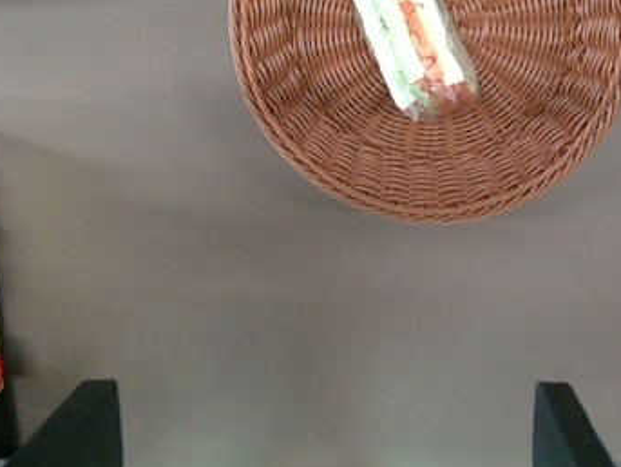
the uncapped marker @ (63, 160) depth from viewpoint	No uncapped marker in this image
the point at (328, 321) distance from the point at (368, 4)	30.5 cm
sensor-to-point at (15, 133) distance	63.0 cm
